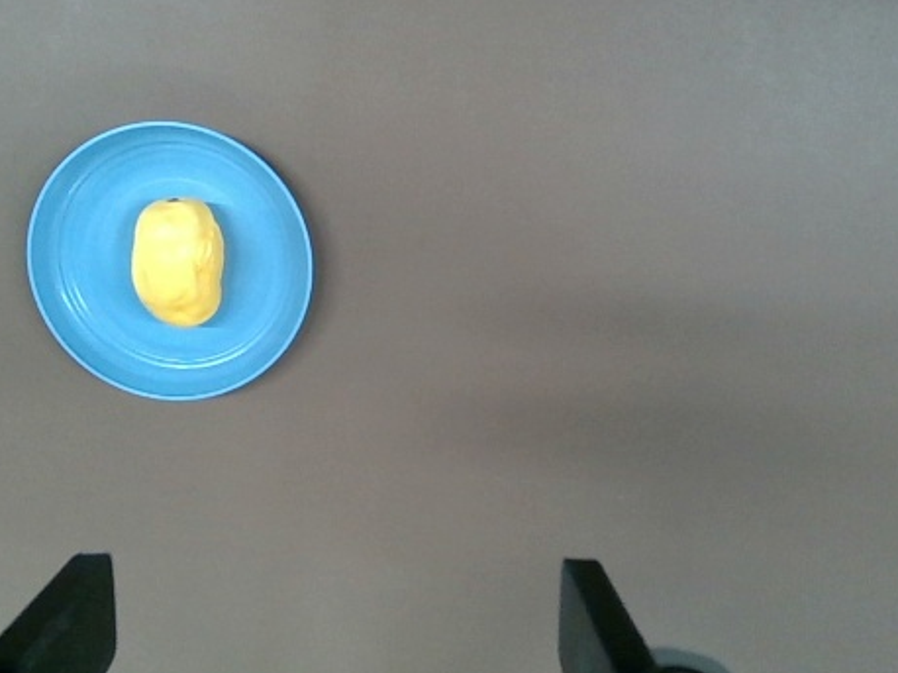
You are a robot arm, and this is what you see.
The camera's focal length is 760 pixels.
Can you estimate how wide the potato actually is? No need to be exact.

I'd put it at 6 centimeters.

Locate a blue plate with one point.

(85,295)

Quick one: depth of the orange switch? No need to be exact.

I can't see the orange switch here.

